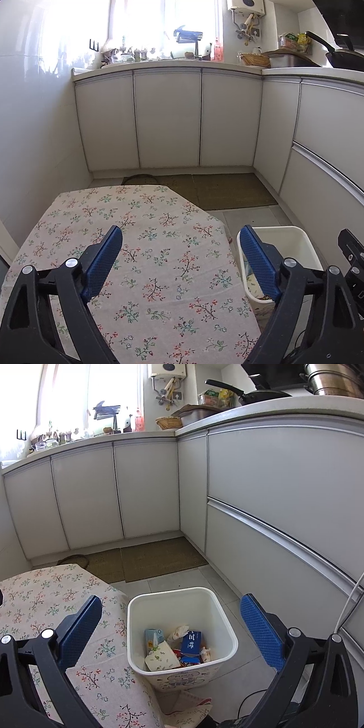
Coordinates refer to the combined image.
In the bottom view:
is the floral cloth at (49, 596) further away than 300 mm from cam
True or false?
Answer: true
Which is at a greater distance from the camera, point (315, 527) or the white trash bin at (204, 609)?
Answer: the white trash bin at (204, 609)
How much further from the camera does point (168, 493) appear to be than point (227, 640)? I need it in millimetres.
Answer: about 758 mm
how much further back is point (153, 625) compared to point (111, 677)
I need it in millimetres.
Answer: about 248 mm
depth from camera for point (257, 542)
I need it in millimetres.
Answer: about 523 mm
